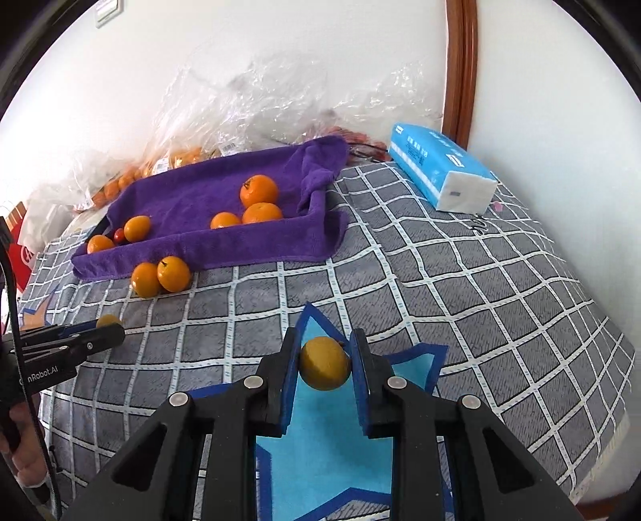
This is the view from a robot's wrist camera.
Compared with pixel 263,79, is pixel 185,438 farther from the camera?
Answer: no
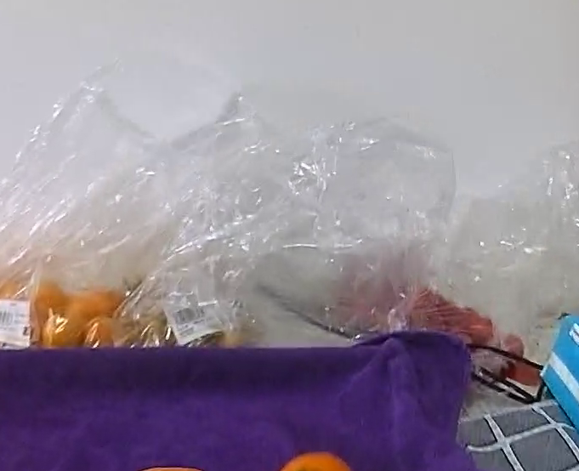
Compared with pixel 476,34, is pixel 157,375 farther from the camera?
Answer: no
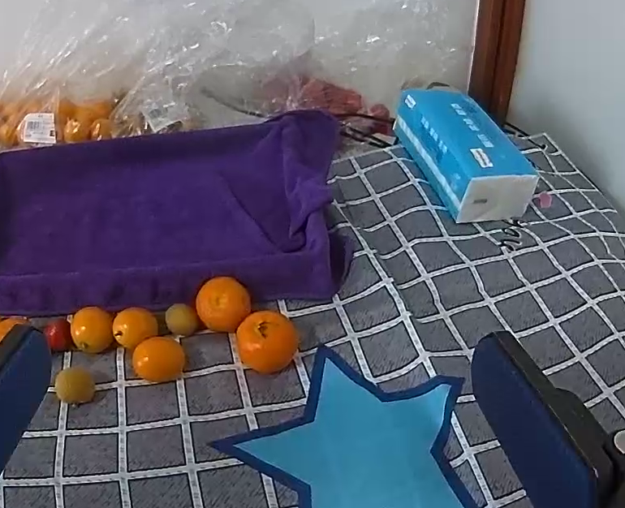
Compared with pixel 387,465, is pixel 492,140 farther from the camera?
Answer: yes
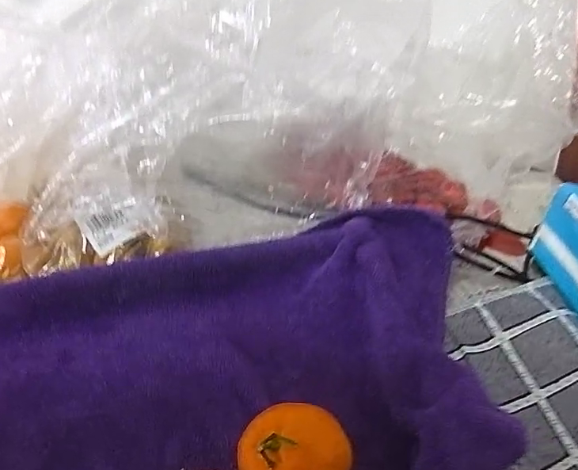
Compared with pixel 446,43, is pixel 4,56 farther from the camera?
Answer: no
